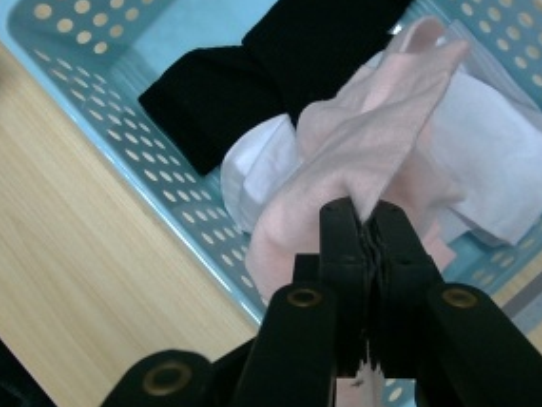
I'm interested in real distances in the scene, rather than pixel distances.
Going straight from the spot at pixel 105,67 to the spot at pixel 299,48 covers 13.4 cm.
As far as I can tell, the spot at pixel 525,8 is 19.3 cm from the camera.
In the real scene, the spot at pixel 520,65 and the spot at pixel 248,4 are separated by 17.8 cm, point to point.
